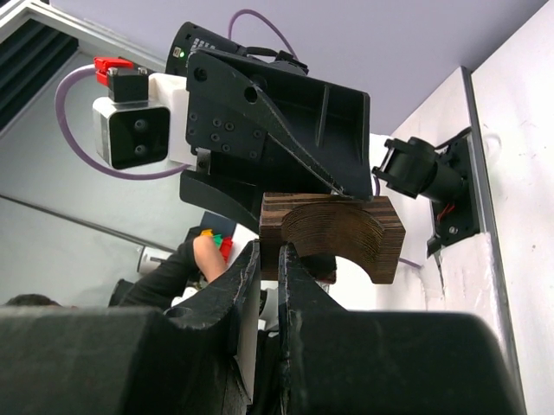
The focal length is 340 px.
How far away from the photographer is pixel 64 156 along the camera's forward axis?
9.857ft

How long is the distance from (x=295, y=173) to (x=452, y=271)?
408 mm

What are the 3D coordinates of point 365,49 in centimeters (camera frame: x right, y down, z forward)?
(17.5, -33.3, 72.0)

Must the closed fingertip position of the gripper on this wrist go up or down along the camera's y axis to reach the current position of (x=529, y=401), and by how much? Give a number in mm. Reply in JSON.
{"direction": "down", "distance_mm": 188}

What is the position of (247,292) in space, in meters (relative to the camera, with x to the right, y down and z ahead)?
(-0.010, 0.023, 0.090)

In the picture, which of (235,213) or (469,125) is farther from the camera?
(469,125)

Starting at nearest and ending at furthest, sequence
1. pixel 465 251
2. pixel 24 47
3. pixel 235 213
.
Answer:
pixel 235 213 → pixel 465 251 → pixel 24 47

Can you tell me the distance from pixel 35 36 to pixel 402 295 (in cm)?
365.3

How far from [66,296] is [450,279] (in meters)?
2.868

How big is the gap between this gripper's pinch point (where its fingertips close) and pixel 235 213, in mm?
68

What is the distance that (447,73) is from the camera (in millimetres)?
725

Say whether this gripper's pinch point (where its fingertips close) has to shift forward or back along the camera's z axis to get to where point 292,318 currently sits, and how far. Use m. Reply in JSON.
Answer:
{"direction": "back", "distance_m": 0.116}

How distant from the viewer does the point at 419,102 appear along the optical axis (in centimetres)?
79.6

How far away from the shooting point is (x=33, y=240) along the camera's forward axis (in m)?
2.668

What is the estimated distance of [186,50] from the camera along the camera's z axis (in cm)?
26.0

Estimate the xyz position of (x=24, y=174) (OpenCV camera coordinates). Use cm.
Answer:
(-219.0, -26.5, 284.0)

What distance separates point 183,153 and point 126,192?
3.103 meters

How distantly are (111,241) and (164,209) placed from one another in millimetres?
509

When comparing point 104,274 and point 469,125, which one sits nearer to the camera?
point 469,125

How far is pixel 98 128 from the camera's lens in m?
0.209

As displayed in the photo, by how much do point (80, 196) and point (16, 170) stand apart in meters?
0.548

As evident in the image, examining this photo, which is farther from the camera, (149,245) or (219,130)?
(149,245)

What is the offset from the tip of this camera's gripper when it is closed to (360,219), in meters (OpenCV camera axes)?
(0.039, -0.012, 0.002)

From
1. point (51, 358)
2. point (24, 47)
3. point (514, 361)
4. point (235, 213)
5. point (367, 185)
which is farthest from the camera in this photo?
point (24, 47)

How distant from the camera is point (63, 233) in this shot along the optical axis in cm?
275.3

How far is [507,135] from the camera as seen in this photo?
0.520 metres

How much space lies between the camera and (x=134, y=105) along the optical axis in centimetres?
21.0
